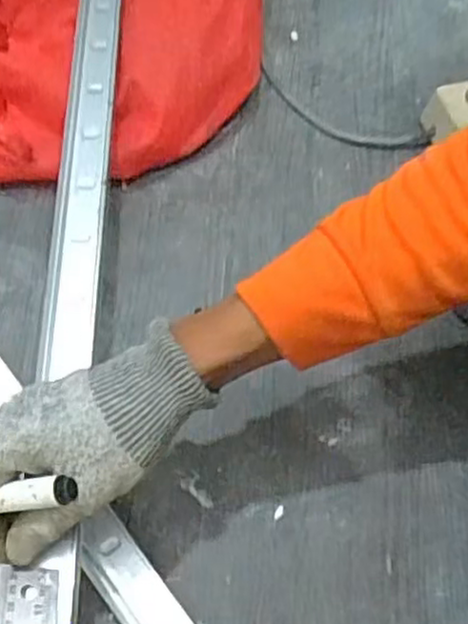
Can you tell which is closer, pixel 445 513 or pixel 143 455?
pixel 143 455

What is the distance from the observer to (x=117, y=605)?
0.45 meters

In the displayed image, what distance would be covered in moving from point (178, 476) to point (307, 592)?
123mm

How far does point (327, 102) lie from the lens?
29.18 inches

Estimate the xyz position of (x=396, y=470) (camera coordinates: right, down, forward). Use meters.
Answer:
(0.124, 0.122, 0.553)

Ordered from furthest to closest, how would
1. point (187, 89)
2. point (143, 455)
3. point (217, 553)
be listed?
point (187, 89) > point (217, 553) > point (143, 455)

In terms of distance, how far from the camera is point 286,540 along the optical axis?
51.6 cm

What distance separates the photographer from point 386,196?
0.42m

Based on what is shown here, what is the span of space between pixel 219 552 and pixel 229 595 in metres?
0.03

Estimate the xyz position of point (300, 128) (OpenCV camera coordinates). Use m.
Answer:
(0.062, -0.176, 0.718)

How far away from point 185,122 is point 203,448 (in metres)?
0.30

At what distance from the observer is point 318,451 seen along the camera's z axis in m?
0.55

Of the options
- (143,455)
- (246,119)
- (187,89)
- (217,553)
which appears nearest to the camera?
(143,455)

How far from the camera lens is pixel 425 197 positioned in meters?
0.41

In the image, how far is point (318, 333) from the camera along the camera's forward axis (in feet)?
1.35

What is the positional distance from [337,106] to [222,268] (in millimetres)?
222

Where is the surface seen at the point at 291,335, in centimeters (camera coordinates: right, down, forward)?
(3.1, 1.4, 40.5)

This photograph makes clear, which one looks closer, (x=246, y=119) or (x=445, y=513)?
(x=445, y=513)

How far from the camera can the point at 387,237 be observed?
1.331ft

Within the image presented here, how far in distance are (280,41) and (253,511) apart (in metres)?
0.50

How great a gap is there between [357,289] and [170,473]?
0.698 feet

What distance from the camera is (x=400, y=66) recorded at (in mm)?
786
